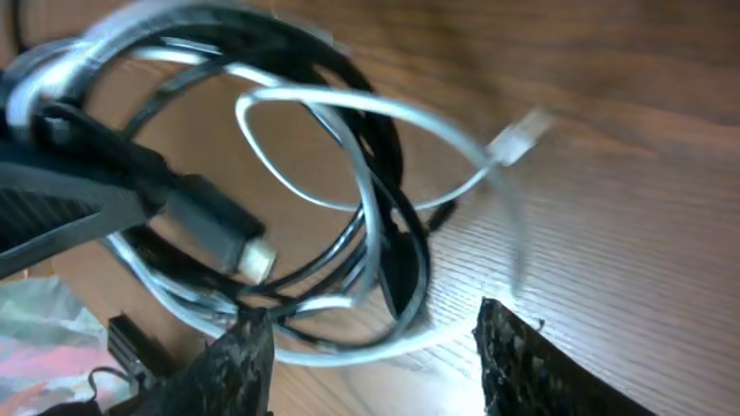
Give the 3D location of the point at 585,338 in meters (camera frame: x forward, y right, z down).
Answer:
(0.217, 0.128, 0.077)

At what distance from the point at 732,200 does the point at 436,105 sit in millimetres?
164

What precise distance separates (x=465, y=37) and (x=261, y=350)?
0.231 metres

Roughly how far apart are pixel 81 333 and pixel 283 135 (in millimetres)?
947

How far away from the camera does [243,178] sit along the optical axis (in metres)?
0.393

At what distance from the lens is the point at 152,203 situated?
124 mm

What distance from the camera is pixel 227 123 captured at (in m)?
0.401

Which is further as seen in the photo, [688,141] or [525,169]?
[525,169]

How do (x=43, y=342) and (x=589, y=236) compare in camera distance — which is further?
(x=43, y=342)

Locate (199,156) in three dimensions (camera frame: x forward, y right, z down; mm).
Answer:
(438, -196, -58)

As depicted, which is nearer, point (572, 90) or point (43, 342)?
point (572, 90)

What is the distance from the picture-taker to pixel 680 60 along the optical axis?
18.2 cm

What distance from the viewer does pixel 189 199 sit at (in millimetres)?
121

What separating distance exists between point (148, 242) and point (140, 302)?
0.499m

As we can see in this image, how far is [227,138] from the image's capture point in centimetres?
40.3

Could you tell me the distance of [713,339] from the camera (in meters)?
0.184

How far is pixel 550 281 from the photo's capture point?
0.225 meters

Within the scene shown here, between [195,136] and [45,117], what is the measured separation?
1.103 feet

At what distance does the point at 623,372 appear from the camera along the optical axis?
207 mm

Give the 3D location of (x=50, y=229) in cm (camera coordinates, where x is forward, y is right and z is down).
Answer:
(12.5, -10.6, 0.8)

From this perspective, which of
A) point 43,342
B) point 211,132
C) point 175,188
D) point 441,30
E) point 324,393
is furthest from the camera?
point 43,342

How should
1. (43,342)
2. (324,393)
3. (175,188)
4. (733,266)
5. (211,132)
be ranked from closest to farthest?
(175,188), (733,266), (324,393), (211,132), (43,342)

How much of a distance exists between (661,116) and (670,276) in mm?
82
